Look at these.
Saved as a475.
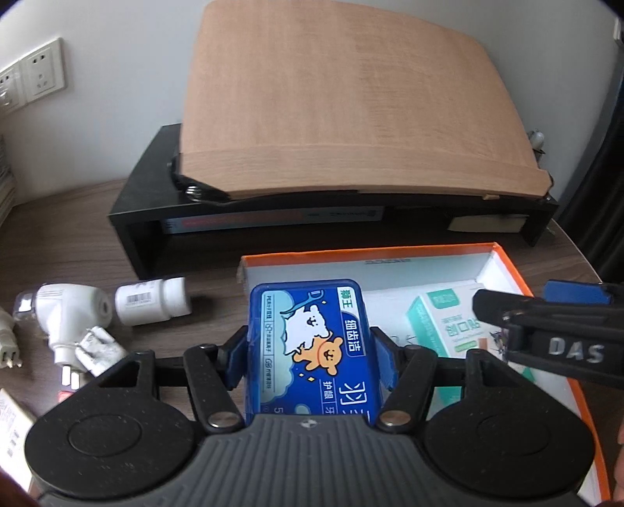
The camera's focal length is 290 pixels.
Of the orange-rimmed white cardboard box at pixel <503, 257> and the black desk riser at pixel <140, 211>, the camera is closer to the black desk riser.
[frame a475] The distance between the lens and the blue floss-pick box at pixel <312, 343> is 12 cm.
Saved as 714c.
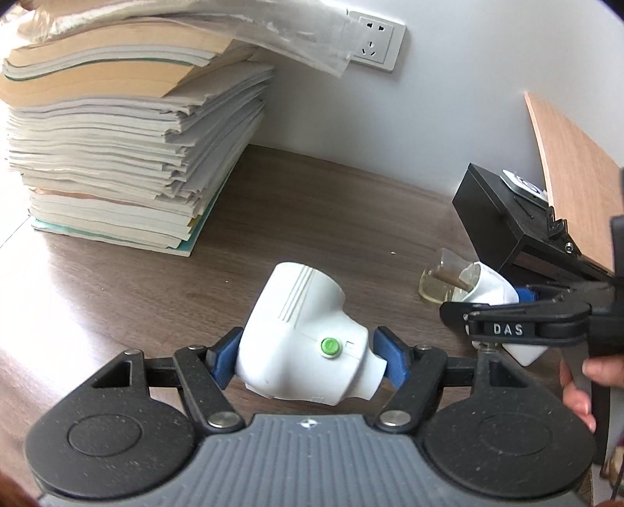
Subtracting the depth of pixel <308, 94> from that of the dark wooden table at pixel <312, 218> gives -7 cm.
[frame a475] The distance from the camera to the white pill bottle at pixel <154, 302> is 19 cm.
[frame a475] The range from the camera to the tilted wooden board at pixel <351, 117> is 21 cm.
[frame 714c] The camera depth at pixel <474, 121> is 36 cm.
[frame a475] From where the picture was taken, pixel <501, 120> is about 25 cm away.
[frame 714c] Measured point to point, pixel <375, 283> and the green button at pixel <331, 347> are 15 cm apart.
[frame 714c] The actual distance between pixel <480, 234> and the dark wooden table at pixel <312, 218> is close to 22 cm.
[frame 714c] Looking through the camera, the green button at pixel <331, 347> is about 11 cm away.
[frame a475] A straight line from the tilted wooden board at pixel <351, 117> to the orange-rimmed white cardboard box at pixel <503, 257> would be 18 cm long.
